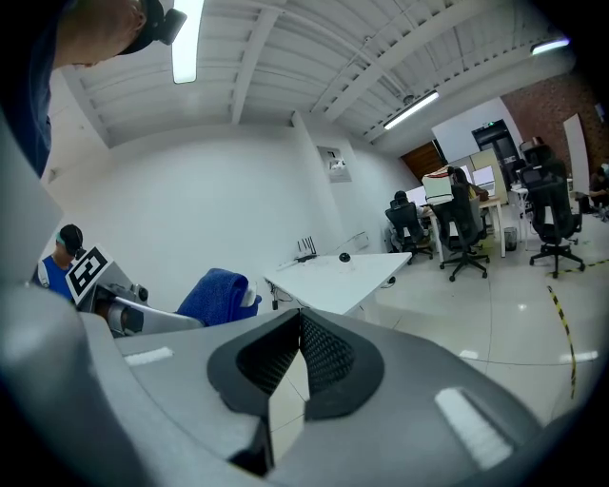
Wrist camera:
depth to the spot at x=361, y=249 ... 1.92 metres
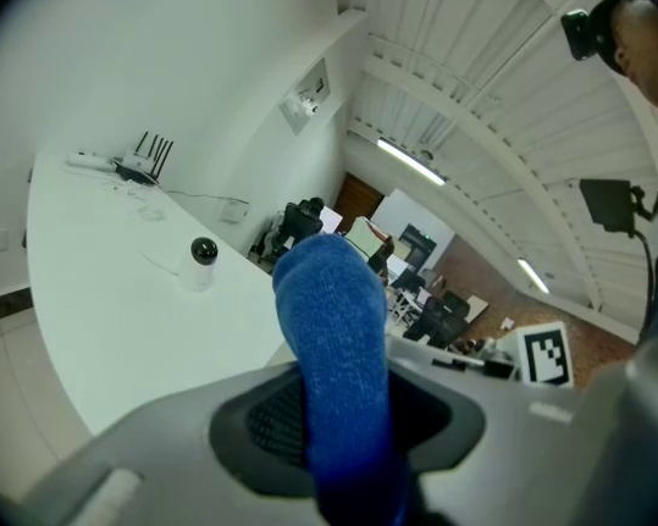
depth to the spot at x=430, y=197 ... 3.33 metres
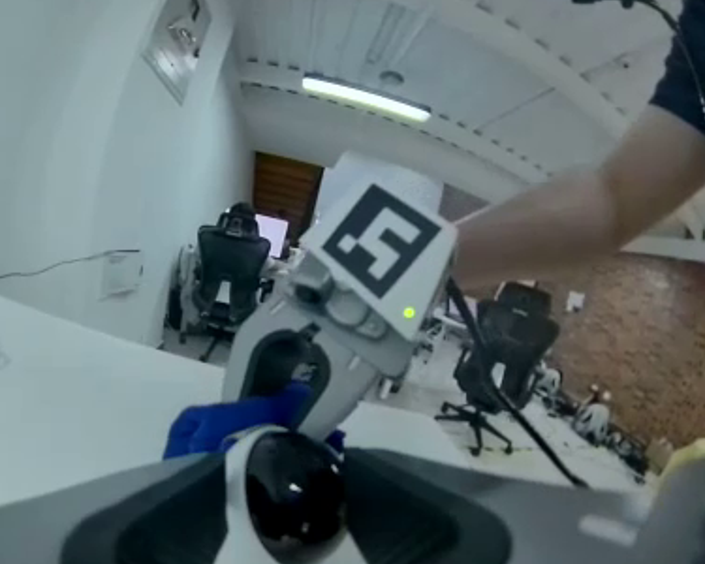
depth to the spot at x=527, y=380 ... 1.66 metres
